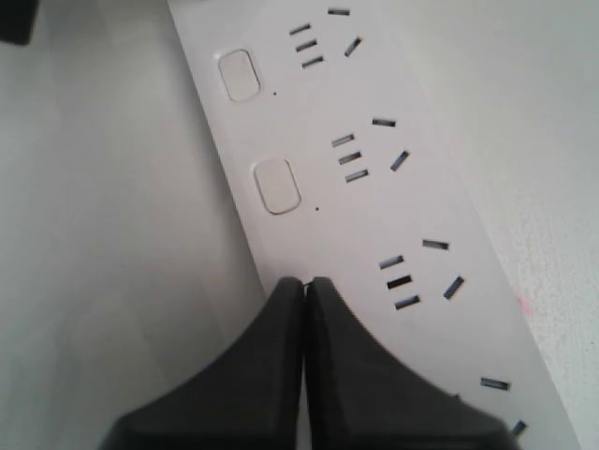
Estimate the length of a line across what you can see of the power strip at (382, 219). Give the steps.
Physical size: about 7.3 cm
Edge pixels: (260, 274), (461, 185)
Apparent size = sqrt((461 - 260)^2 + (274 - 185)^2) = 220 px
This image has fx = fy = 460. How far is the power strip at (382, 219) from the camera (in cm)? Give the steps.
Distance = focal length * physical size / apparent size = 460 * 7.3 / 220 = 15.3 cm
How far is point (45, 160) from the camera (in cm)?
19.6
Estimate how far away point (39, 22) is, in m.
0.207
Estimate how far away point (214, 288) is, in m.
0.177
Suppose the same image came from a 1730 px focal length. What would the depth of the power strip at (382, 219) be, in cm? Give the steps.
Distance = focal length * physical size / apparent size = 1730 * 7.3 / 220 = 57.4 cm
